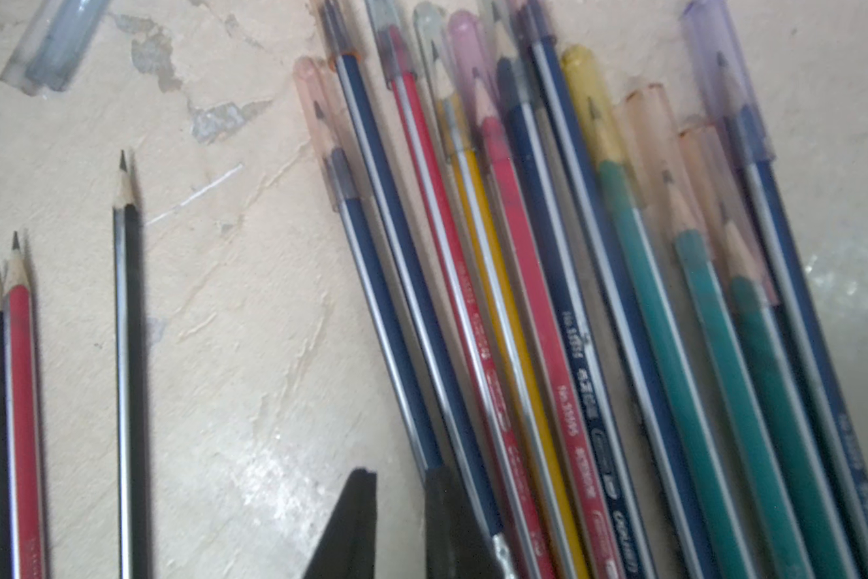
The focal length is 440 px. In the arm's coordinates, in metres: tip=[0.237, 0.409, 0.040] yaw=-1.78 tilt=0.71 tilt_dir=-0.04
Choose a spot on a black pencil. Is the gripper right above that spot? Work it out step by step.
Black pencil: pixel (127, 219)
Where the gripper would land: (416, 474)
Offset right in the picture ≈ -0.092 m
Offset up in the picture ≈ 0.068 m
Picture right, in the arm's axes = (cos(yaw), sin(yaw)) = (cos(-1.78), sin(-1.78)) = (-0.208, -0.978)
Picture up, in the arm's axes = (-sin(yaw), cos(yaw)) = (0.978, -0.208)
Move = offset right × picture right + offset up × picture up = -0.092 × (-0.208, -0.978) + 0.068 × (0.978, -0.208) = (0.086, 0.076) m
Target = tip + move = (0.237, 0.409) + (0.086, 0.076) = (0.323, 0.485) m
Length of the move = √(0.086² + 0.076²) = 0.115 m
Lined up (within 0.02 m)? 0.115 ≥ 0.02, so no
